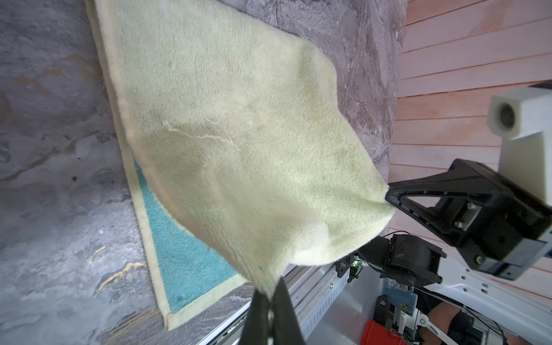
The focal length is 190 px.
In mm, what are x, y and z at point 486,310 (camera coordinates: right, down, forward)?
(370, 212, 330)

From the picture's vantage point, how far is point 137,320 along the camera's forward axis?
14.9 centimetres

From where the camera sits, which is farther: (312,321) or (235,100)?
(312,321)

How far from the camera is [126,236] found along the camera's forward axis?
0.446ft

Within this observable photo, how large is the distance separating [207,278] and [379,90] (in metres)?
0.502

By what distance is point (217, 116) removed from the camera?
0.162 m

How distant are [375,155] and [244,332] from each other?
20.82 inches

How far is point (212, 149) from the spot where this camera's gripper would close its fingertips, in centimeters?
10.4

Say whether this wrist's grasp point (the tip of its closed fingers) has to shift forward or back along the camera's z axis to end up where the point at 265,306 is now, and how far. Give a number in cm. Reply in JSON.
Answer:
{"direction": "back", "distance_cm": 2.0}

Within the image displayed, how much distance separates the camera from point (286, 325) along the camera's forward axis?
6.5cm

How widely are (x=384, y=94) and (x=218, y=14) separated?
0.462m

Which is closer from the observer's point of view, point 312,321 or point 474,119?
point 312,321

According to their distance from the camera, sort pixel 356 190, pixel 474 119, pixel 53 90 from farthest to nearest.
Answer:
pixel 474 119 > pixel 356 190 > pixel 53 90

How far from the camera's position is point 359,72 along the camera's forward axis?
36.2 centimetres

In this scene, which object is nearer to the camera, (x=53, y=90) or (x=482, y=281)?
(x=53, y=90)

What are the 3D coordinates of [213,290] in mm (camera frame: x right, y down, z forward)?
(-57, 107, 195)

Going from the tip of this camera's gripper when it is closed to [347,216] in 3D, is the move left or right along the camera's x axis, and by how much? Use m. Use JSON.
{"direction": "right", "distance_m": 0.078}

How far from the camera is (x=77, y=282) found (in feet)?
0.396

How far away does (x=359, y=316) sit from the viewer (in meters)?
0.583

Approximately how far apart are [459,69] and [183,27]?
70.2 cm

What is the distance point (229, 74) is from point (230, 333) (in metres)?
0.258

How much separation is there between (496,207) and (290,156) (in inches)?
7.58

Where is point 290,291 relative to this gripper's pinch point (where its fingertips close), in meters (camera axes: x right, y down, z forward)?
(0.032, 0.113, 0.204)

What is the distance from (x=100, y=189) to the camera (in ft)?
0.402

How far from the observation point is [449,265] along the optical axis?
0.360 m

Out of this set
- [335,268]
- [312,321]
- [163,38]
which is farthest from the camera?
[335,268]

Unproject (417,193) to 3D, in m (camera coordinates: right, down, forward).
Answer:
(0.152, 0.015, 0.199)
